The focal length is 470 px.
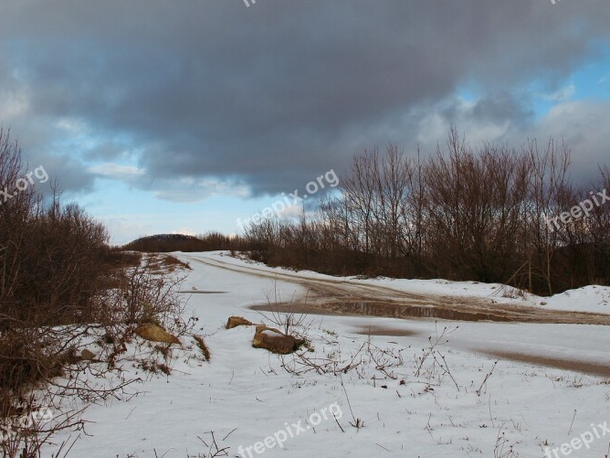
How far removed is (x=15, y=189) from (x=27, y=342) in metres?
10.3

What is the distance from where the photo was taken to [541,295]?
20.6 m

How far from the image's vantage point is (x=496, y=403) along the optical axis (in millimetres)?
5697

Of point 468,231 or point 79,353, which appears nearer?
point 79,353

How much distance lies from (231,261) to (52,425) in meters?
47.8

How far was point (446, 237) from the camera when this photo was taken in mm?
25936

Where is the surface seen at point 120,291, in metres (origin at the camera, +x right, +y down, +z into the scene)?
(-3.27, 1.10, 8.35)

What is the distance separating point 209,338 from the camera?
10138 millimetres

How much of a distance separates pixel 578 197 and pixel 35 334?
2341 cm

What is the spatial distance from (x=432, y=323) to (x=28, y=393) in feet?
35.3

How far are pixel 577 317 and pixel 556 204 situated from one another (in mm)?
9738

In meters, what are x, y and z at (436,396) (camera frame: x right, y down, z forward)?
(1.70, 2.15, 5.98)

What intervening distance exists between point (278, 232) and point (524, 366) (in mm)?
47398

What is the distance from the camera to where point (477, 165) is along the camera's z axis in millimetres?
24823

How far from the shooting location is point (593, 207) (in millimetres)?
21287

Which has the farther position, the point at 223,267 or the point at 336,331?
the point at 223,267

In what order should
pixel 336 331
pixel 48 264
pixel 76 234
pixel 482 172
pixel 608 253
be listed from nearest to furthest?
pixel 48 264 → pixel 336 331 → pixel 76 234 → pixel 608 253 → pixel 482 172

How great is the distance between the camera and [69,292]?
8.56 meters

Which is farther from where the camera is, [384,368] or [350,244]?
[350,244]

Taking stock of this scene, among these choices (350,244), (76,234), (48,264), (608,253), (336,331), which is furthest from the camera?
(350,244)

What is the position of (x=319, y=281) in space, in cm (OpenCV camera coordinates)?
(88, 319, 2860)

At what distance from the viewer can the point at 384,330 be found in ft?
40.8

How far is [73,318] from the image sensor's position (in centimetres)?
732
